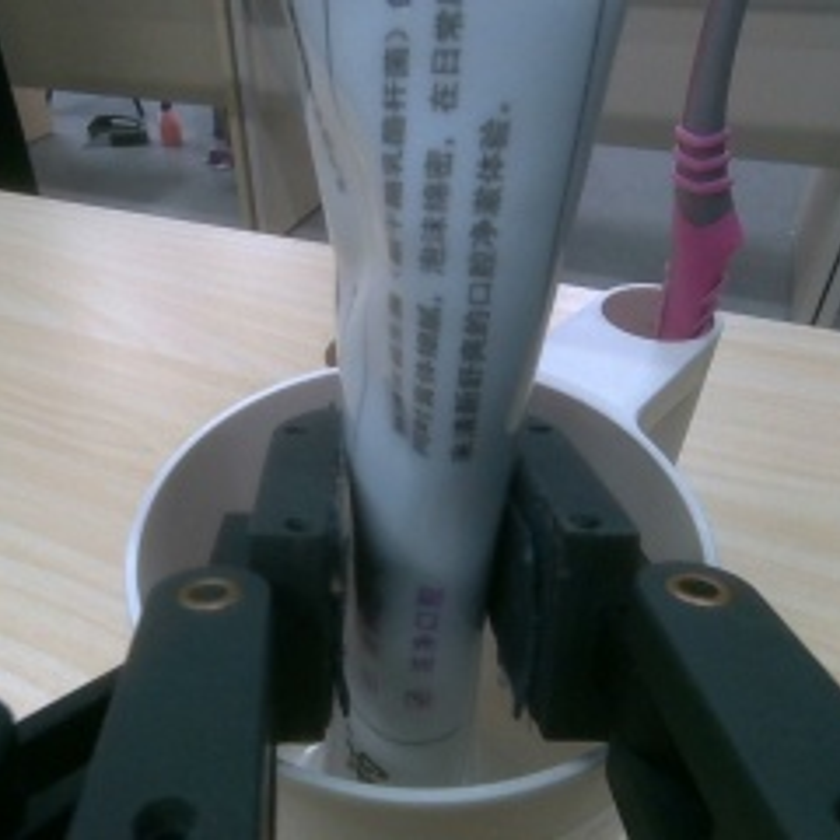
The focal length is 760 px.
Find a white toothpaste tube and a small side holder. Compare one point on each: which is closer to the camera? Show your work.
White toothpaste tube: at (453, 82), depth ≈ 5.5 cm
Small side holder: at (635, 376), depth ≈ 12.2 cm
Comparison: 5.5 < 12.2
Closer to the camera: white toothpaste tube
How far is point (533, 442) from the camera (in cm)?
8.9
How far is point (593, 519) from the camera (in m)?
0.074
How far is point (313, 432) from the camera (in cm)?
9.3
